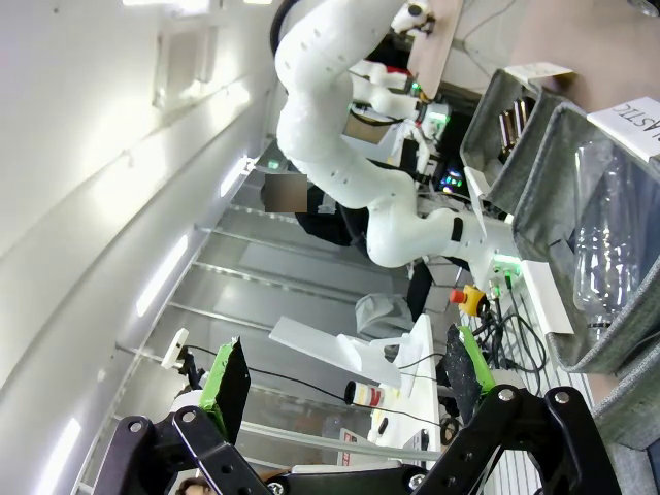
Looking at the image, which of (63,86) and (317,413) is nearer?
(63,86)

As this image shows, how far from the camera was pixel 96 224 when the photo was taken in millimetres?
2066

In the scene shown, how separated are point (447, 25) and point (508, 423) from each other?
172.5cm

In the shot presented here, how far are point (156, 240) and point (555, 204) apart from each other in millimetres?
3052

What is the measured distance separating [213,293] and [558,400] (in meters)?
3.384

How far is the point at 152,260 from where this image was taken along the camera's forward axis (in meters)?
2.886

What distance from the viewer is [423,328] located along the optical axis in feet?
3.710

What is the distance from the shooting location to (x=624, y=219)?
34.4 cm

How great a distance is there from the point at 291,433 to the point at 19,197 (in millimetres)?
1722

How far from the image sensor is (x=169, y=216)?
3.060m

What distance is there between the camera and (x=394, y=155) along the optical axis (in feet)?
5.748

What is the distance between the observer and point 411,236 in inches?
29.91

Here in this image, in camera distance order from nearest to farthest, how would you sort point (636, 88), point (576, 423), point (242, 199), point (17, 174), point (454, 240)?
point (576, 423), point (636, 88), point (454, 240), point (17, 174), point (242, 199)

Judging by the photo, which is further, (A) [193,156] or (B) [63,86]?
(A) [193,156]

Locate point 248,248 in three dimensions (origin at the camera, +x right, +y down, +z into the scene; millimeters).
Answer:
(-907, -63, 3810)

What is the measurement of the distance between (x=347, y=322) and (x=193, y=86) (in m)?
2.499

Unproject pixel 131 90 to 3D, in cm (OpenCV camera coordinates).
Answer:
(-134.1, -107.7, 204.3)

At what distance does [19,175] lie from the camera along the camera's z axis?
4.324ft

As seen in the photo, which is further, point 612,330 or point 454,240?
point 454,240

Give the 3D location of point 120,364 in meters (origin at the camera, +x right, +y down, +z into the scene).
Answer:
(-1.617, 0.829, 2.407)

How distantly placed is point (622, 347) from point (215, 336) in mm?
2954

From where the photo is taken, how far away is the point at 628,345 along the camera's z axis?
0.876 feet

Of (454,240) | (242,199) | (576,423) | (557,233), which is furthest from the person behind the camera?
(242,199)
